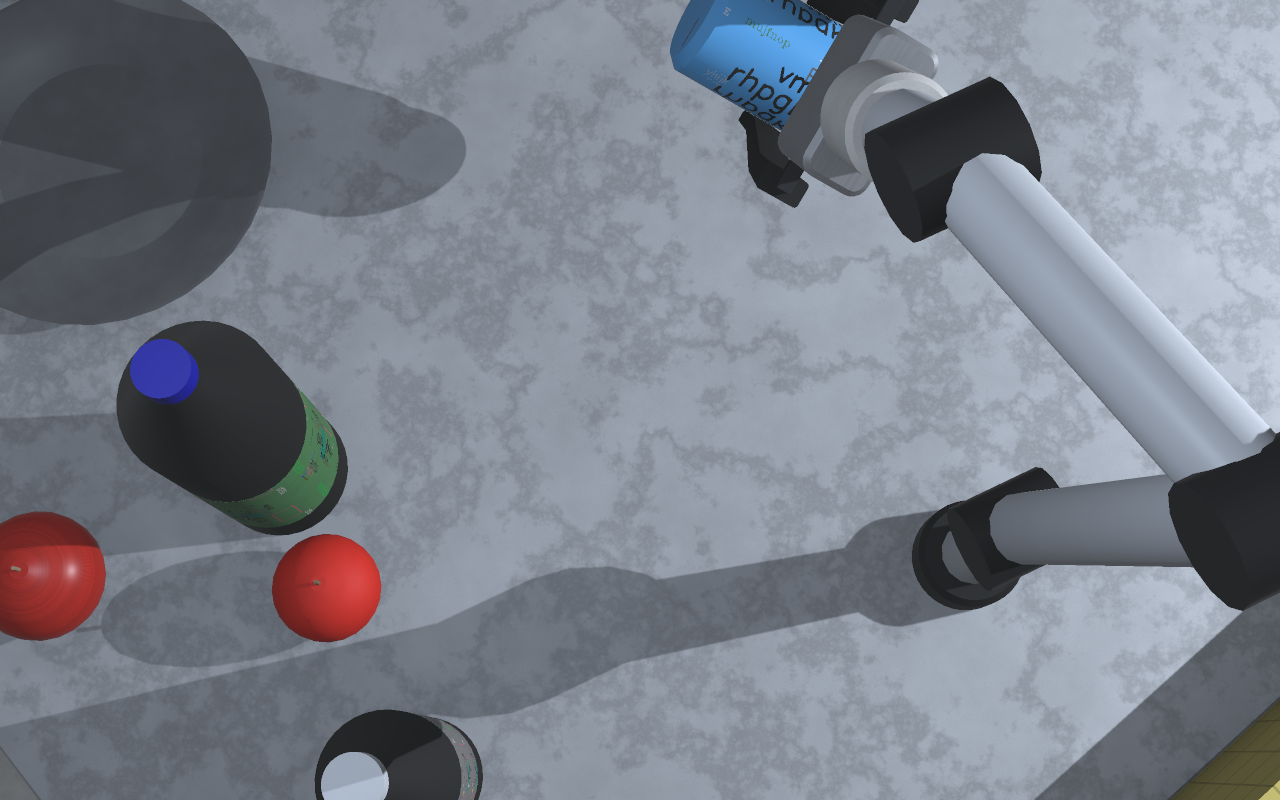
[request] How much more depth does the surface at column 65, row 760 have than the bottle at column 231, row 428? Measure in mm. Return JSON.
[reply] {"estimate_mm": 217}
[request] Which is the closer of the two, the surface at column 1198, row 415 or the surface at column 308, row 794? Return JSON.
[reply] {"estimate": "surface at column 1198, row 415"}
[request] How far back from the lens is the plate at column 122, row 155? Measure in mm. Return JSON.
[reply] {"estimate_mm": 1210}
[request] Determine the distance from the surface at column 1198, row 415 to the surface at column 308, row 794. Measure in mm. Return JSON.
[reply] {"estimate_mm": 679}
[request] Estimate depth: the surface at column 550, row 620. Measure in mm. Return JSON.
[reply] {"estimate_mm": 1153}
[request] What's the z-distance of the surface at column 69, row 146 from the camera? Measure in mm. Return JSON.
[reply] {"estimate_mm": 1211}
